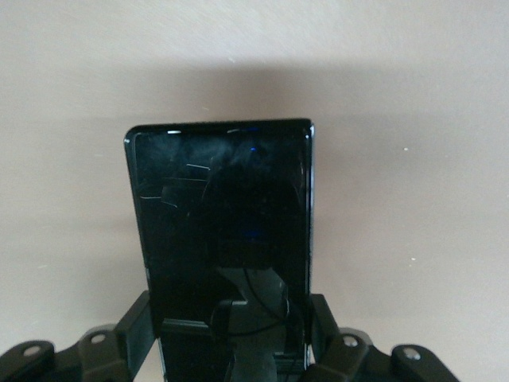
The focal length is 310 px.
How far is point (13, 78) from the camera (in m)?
0.173
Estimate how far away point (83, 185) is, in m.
0.200
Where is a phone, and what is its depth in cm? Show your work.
Position in the image: (223, 189)
Endpoints: (143, 256), (310, 249)
Span in pixels = sqrt((310 - 143)^2 + (256 - 249)^2) = 167 px
Physical span ≈ 6.7 cm
Distance = focal length * physical span / span in pixels = 310 * 6.7 / 167 = 12.4 cm
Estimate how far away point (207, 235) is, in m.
0.120
